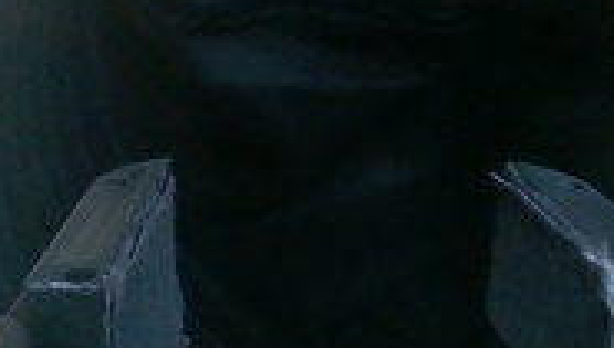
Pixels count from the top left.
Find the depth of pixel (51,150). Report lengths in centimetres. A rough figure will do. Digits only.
23
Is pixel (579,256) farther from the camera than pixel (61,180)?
No
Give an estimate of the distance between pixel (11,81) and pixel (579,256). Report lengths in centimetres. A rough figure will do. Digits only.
21
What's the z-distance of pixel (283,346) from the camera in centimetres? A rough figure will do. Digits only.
21
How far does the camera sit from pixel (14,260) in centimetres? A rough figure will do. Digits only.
22
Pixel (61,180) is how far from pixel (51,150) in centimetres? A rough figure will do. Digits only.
1
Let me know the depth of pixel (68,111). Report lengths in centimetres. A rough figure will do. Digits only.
23
